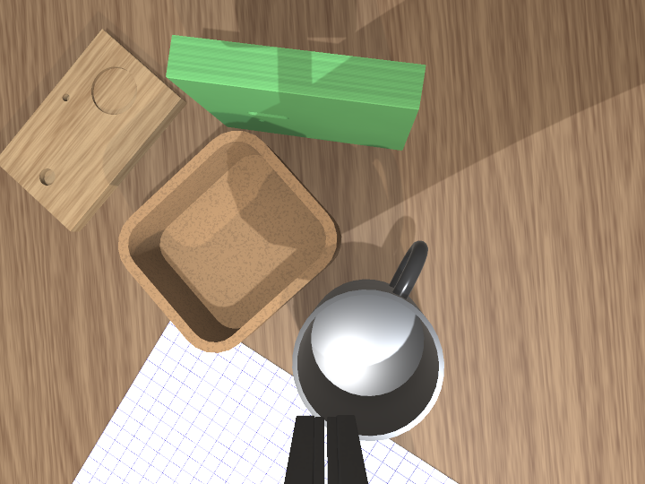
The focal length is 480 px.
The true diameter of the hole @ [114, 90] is 3.6 centimetres.
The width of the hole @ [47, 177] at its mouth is 1.3 centimetres.
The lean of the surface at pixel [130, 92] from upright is 90 degrees.
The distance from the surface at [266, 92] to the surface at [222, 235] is 13.5 centimetres.
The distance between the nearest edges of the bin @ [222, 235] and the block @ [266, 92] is 1.2 centimetres.
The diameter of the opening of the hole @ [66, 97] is 0.6 centimetres.
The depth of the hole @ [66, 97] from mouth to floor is 0.6 centimetres.
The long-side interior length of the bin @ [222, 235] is 10.9 centimetres.
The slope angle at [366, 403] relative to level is 90 degrees.
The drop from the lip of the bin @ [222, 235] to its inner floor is 4.8 centimetres.
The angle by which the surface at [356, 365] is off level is 0 degrees.
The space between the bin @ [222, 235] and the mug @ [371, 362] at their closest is 1.5 centimetres.
